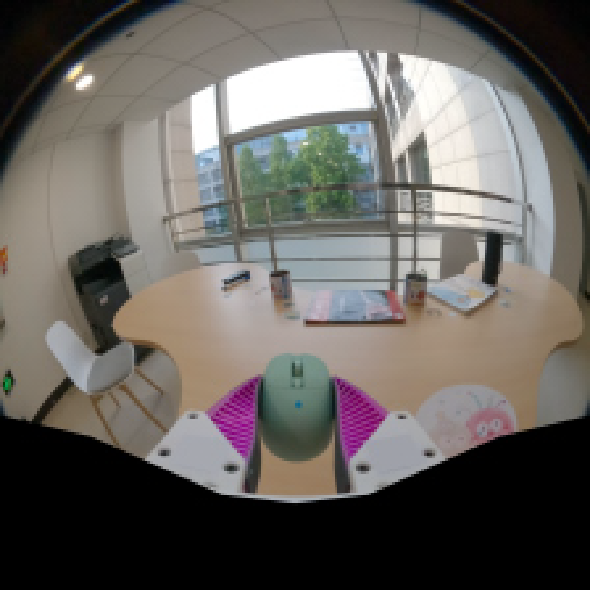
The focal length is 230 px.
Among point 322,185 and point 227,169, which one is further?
point 227,169

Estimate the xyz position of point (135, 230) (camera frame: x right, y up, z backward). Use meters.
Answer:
(-1.728, 0.690, -1.977)

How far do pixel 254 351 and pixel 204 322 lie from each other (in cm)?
26.4

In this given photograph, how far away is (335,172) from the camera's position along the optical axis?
1.820m

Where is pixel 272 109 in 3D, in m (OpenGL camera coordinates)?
(-0.221, 1.792, -1.679)

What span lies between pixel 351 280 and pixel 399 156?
1269 millimetres

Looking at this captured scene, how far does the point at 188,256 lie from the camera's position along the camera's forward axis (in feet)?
5.758

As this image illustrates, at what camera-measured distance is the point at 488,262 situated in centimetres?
65.1

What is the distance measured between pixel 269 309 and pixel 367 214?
1574mm

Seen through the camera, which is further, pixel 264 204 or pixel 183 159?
pixel 183 159

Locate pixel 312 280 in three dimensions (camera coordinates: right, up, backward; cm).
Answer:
(16.3, 13.5, -225.7)

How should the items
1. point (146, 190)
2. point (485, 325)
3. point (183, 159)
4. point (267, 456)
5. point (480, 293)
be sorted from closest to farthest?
point (267, 456)
point (485, 325)
point (480, 293)
point (146, 190)
point (183, 159)

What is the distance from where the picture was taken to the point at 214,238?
2525 mm

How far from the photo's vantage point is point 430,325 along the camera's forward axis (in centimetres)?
53.6

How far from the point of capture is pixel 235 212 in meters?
2.238

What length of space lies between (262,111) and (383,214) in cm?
156.4

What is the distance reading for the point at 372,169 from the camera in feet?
5.631

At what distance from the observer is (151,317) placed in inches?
31.41

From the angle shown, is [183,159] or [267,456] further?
[183,159]

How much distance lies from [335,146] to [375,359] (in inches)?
75.91

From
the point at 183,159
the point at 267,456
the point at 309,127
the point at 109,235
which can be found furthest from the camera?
the point at 183,159

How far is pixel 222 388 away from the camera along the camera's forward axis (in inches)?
17.17

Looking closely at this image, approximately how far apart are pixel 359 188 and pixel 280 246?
938mm
